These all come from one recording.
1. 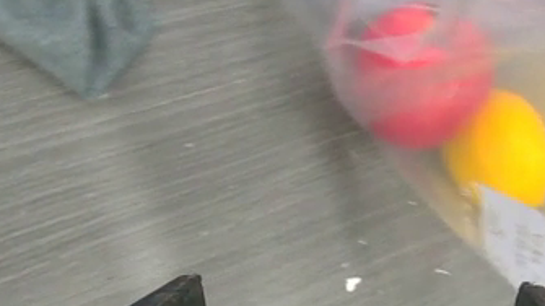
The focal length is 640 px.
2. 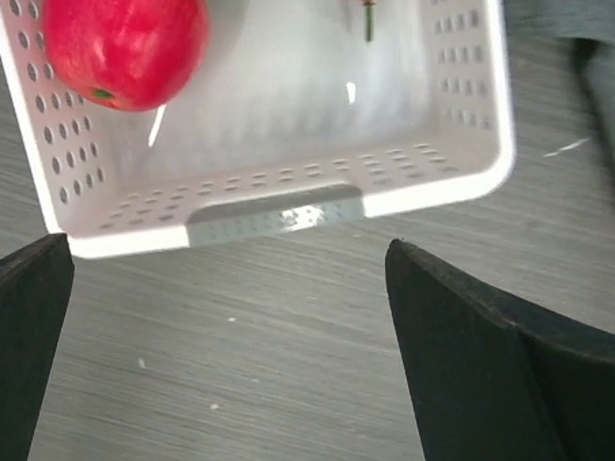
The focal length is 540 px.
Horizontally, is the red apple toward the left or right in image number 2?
Left.
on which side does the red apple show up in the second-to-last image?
Right.
